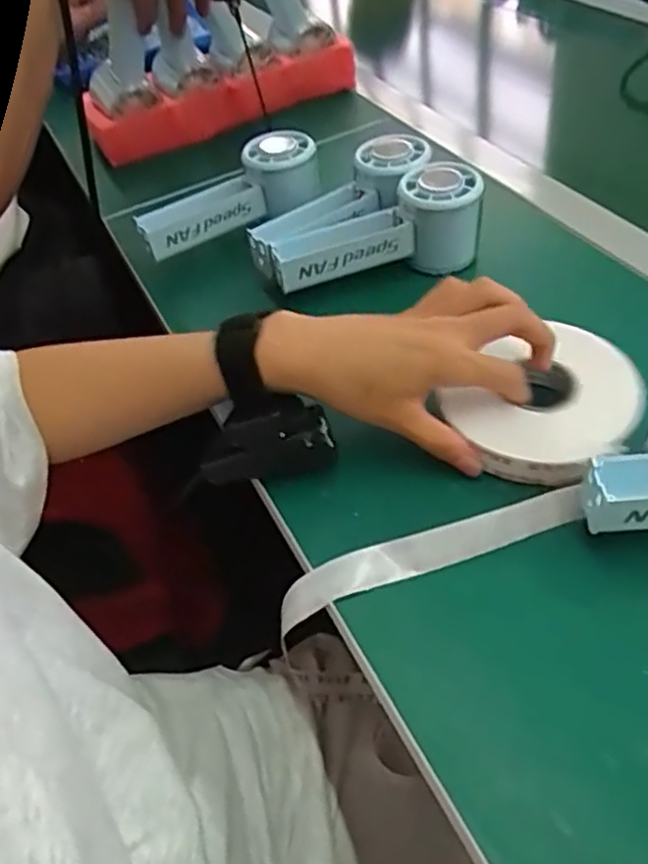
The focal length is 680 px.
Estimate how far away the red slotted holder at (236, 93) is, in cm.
68.5
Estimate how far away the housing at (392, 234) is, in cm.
48.0
